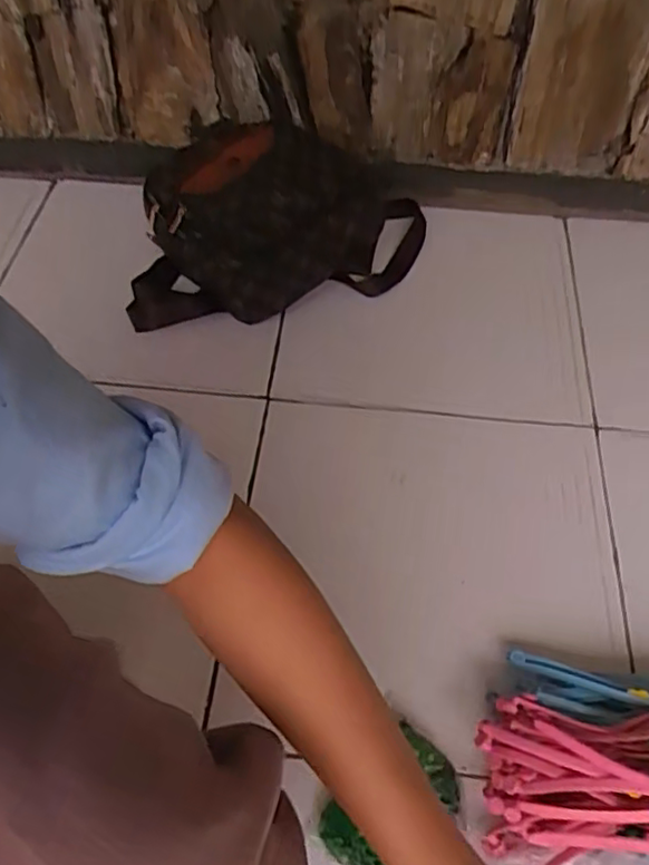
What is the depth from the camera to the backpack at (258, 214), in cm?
93.2
